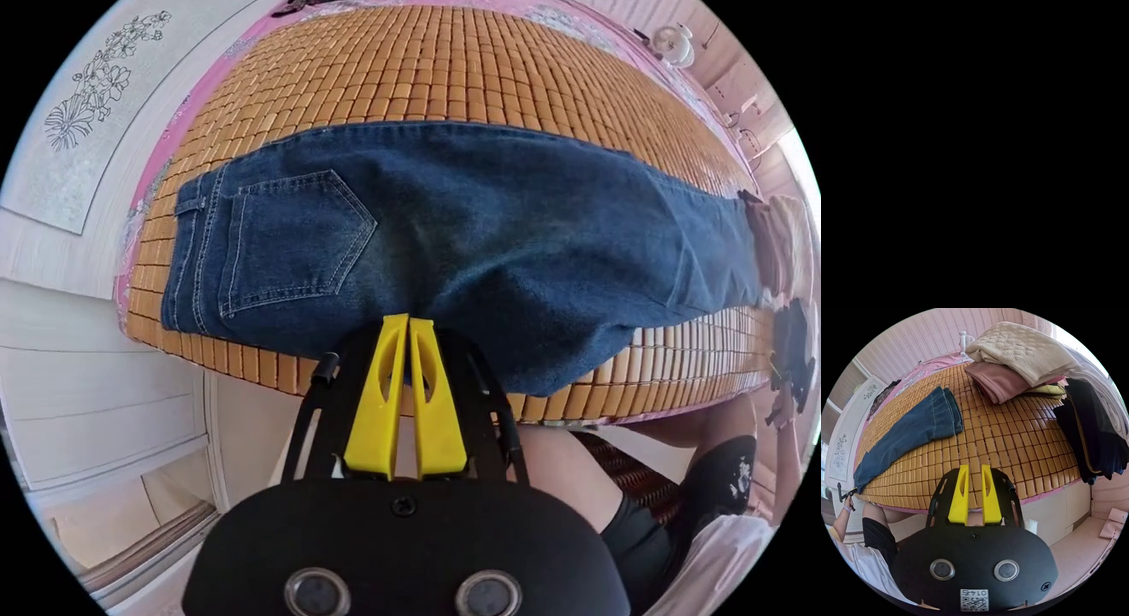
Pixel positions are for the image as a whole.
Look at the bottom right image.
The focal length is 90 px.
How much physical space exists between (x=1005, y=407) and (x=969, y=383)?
19.3 cm

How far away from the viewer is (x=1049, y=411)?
188 millimetres

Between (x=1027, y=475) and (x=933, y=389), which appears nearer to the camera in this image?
(x=1027, y=475)

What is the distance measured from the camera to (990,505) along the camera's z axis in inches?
2.64

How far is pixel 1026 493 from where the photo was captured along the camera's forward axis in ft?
0.534

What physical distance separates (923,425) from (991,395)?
0.708 ft

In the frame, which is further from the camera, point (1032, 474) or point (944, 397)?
point (944, 397)

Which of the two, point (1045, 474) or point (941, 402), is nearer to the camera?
point (1045, 474)

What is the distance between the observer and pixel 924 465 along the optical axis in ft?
0.688

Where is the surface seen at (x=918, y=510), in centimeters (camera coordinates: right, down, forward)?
(-15.4, 12.4, 19.4)

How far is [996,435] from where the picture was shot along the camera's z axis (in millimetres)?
198

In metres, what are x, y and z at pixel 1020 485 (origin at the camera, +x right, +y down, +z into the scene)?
(0.091, 0.044, 0.166)

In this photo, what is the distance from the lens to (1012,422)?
200mm

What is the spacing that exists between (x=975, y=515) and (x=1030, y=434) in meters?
0.227

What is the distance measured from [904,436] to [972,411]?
247 millimetres

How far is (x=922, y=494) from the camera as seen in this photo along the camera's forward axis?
0.194m

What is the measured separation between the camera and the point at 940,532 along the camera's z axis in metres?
0.044
